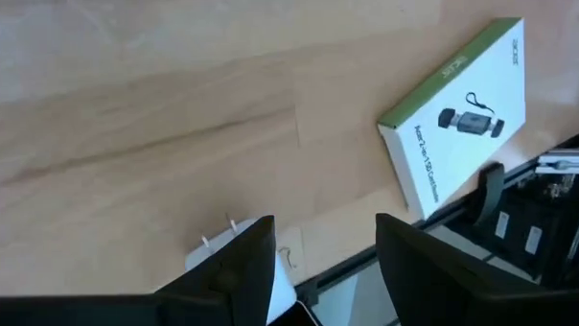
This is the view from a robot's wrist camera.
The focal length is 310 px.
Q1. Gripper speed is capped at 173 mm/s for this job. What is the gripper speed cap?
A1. The gripper speed cap is 173 mm/s.

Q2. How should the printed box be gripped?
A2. Grip it gently by opposite sides so the carton isn't crushed.

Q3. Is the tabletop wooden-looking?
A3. Yes, the surface has a wood-like look.

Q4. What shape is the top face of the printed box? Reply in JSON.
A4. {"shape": "rectangle"}

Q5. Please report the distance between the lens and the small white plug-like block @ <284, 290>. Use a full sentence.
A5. The depth of the small white plug-like block @ <284, 290> is 15.2cm.

